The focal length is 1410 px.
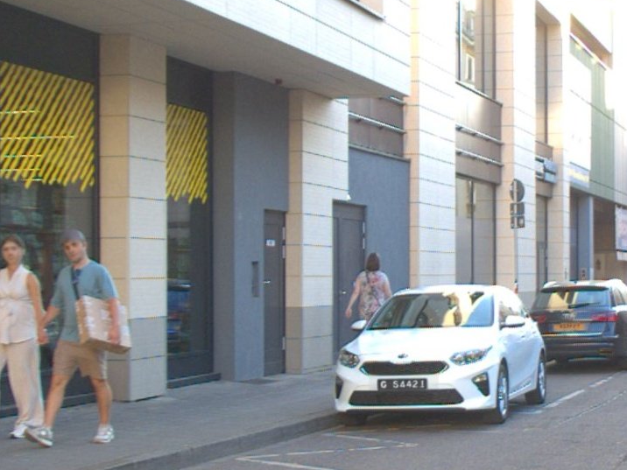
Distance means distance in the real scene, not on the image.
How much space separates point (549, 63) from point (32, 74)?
27.5 metres

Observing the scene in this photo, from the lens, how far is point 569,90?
40.9 meters

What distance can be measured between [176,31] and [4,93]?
2.33 metres

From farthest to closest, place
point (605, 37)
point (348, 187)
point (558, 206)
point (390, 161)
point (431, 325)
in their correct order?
point (605, 37)
point (558, 206)
point (390, 161)
point (348, 187)
point (431, 325)

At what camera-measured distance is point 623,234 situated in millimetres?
54106

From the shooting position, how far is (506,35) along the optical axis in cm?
3396

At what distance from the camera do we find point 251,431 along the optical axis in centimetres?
1323

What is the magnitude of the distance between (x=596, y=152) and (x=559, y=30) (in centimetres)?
825

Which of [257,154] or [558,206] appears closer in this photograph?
[257,154]

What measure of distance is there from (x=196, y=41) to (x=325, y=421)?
442 cm

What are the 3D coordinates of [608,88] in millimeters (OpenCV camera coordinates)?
(10553, -5014, 50051)

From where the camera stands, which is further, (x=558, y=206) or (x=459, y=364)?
(x=558, y=206)

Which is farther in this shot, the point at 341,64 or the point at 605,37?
the point at 605,37

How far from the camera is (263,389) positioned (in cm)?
1757

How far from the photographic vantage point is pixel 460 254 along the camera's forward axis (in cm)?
2842

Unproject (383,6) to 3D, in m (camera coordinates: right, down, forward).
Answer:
(0.98, -3.05, 19.92)

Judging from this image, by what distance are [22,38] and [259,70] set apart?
15.9 feet

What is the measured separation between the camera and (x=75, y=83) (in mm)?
15585

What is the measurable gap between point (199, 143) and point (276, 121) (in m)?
1.82

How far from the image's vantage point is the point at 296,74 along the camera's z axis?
18.9m

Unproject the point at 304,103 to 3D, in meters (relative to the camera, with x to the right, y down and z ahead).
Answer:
(-0.13, -1.79, 20.42)

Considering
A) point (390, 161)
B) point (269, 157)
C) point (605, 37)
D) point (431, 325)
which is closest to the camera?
point (431, 325)

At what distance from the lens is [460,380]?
14264 mm
